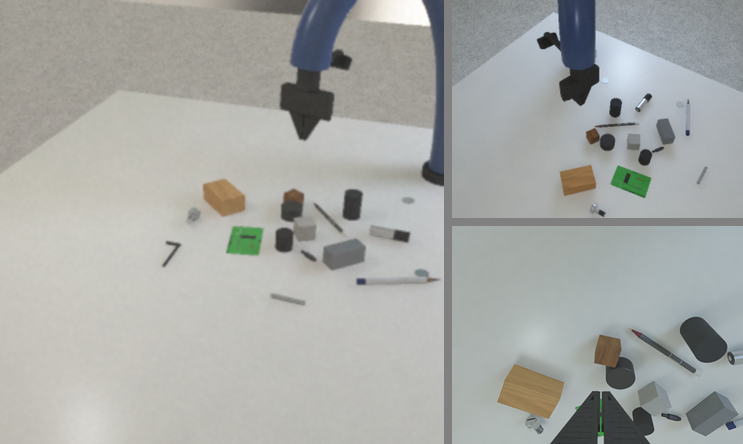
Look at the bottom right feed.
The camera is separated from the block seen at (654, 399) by 10.4 inches.
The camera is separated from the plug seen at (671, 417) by 12.4 inches.
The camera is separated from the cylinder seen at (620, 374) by 9.9 inches.
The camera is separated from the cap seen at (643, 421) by 11.6 inches.
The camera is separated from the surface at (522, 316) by 9.5 inches.
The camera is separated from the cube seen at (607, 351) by 9.1 inches.
